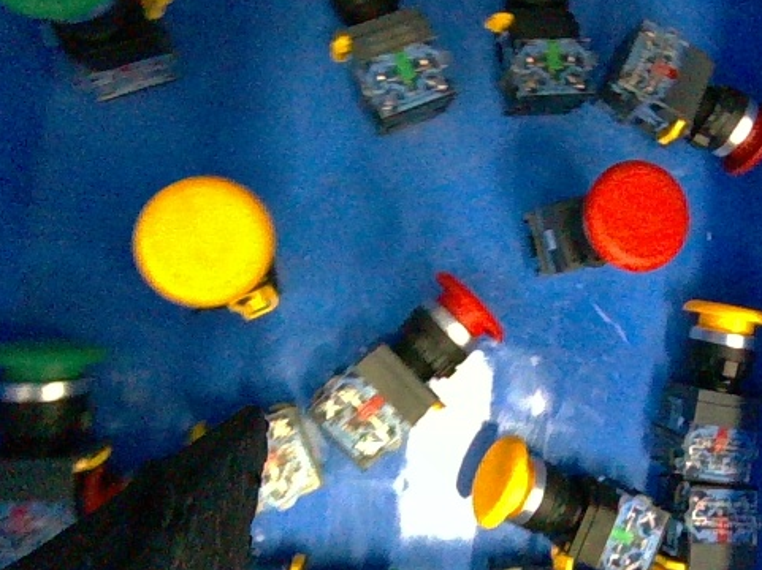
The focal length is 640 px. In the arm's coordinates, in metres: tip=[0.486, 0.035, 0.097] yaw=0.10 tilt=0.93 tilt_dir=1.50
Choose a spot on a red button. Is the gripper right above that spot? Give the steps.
Red button: pixel (634, 206)
Spot straight below the gripper: (387, 508)
Offset right in the image ≈ 0.066 m
Offset up in the image ≈ 0.095 m
Image right, in the arm's axes = (cos(yaw), sin(yaw)) = (cos(0.10), sin(0.10)) = (0.995, 0.100)
Image up, in the arm's axes = (-sin(yaw), cos(yaw)) = (-0.100, 0.995)
Move = offset right * image right + offset up * image up = 0.066 * (0.995, 0.100) + 0.095 * (-0.100, 0.995) = (0.056, 0.101) m
Goal = tip + move = (0.486, 0.035) + (0.056, 0.101) = (0.542, 0.136) m
Length of the move = sqrt(0.056^2 + 0.101^2) = 0.115 m
Lined up (within 0.02 m)? 0.115 >= 0.02, so no
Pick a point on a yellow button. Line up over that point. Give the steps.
Yellow button: pixel (205, 230)
Spot straight below the gripper: (387, 508)
Offset right in the image ≈ -0.069 m
Offset up in the image ≈ 0.069 m
Image right, in the arm's axes = (cos(yaw), sin(yaw)) = (cos(0.10), sin(0.10)) = (0.995, 0.100)
Image up, in the arm's axes = (-sin(yaw), cos(yaw)) = (-0.100, 0.995)
Move = offset right * image right + offset up * image up = -0.069 * (0.995, 0.100) + 0.069 * (-0.100, 0.995) = (-0.076, 0.062) m
Goal = tip + move = (0.486, 0.035) + (-0.076, 0.062) = (0.410, 0.097) m
Length of the move = sqrt((-0.076)^2 + 0.062^2) = 0.098 m
Lined up to begin with (within 0.02 m)? 0.098 >= 0.02, so no
